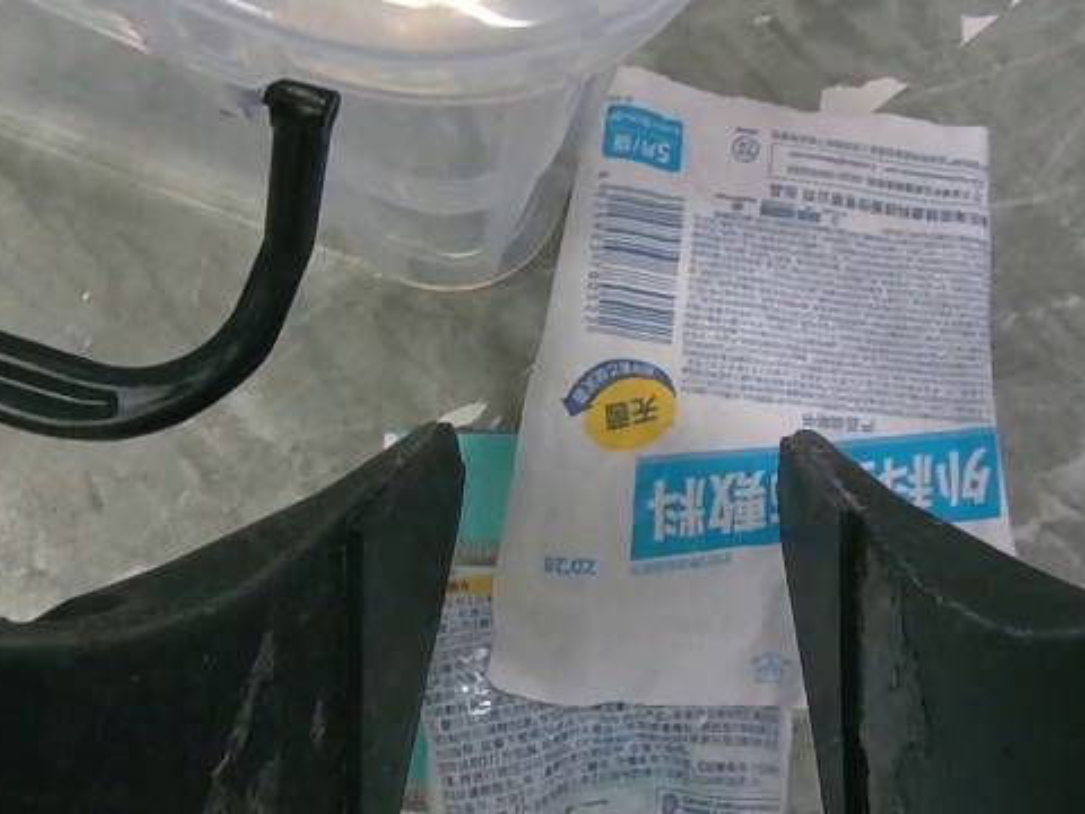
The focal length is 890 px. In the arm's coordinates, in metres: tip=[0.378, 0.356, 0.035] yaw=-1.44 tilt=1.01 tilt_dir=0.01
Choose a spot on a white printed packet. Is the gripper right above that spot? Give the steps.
White printed packet: at (774, 274)
Spot straight below the gripper: (630, 437)
Gap right in the image ~ 0.027 m
Gap up in the image ~ 0.031 m
Image right, in the arm's axes = (cos(yaw), sin(yaw)) = (cos(-1.44), sin(-1.44)) = (0.130, -0.991)
Image up, in the arm's axes = (-sin(yaw), cos(yaw)) = (0.991, 0.130)
Move = gap right * image right + gap up * image up = 0.027 * (0.130, -0.991) + 0.031 * (0.991, 0.130) = (0.034, -0.023) m
Target = tip + move = (0.378, 0.356) + (0.034, -0.023) = (0.412, 0.333) m
Length of the move = sqrt(0.034**2 + (-0.023)**2) = 0.041 m
Lined up (within 0.02 m)? 0.041 >= 0.02, so no
